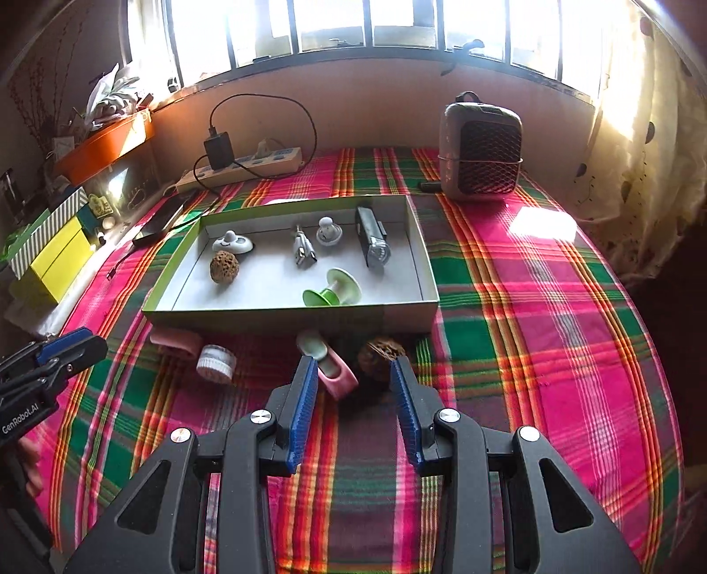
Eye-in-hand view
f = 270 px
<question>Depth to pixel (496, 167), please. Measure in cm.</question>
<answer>Around 27.7 cm.</answer>
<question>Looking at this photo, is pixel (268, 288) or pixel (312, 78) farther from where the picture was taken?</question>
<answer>Pixel (312, 78).</answer>
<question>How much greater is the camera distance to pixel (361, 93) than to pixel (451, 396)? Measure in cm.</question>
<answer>Around 25.5 cm.</answer>
